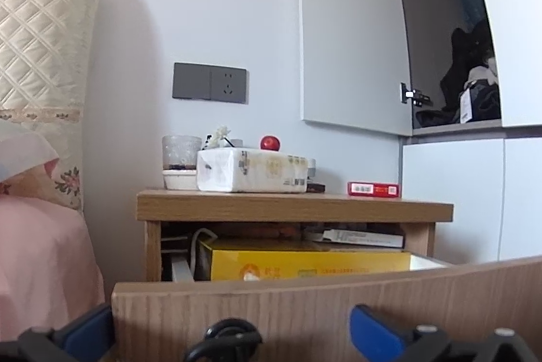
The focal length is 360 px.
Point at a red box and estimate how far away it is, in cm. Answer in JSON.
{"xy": [368, 188], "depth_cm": 54.7}
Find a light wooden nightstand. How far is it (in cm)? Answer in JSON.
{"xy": [416, 219], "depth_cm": 40.5}
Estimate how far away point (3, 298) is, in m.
0.183
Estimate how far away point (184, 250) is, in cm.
40.1
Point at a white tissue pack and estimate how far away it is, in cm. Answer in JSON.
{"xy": [223, 168], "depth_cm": 44.8}
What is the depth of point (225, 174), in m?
0.443
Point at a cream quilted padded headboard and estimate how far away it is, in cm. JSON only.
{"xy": [20, 66], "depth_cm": 52.5}
